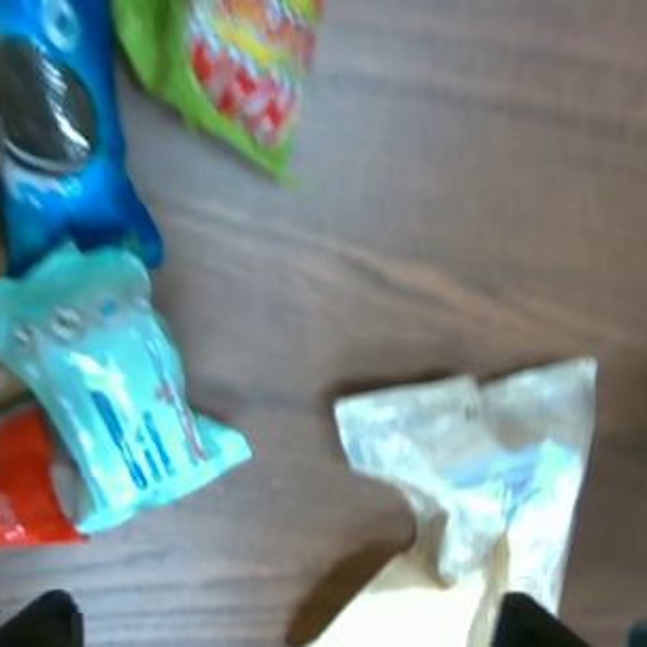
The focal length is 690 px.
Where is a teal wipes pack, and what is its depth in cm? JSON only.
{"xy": [69, 322], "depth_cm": 24.5}
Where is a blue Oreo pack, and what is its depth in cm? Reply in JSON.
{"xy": [41, 41], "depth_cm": 22.7}
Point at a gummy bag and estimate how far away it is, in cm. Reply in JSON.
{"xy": [220, 52], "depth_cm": 22.4}
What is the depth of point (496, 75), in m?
0.298
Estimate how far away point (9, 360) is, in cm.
25.3
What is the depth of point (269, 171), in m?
0.289
